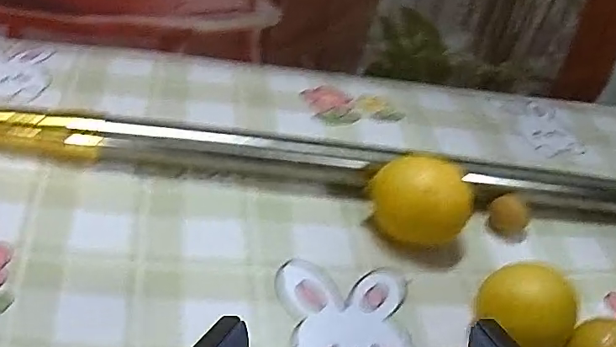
Gust hitting the lemon at pixel (419,196) on its centre-facing side: would it move left or right in the photo? Answer: Right.
Rotate this picture by 180°. Which side is the lemon at pixel (419,196) on relative to the small yellow fruit at pixel (602,341), right or left? Answer: Right.
If the picture were mirrored top-to-bottom, would the lemon at pixel (419,196) then sit nearer the bottom edge than the small yellow fruit at pixel (602,341)? Answer: Yes.
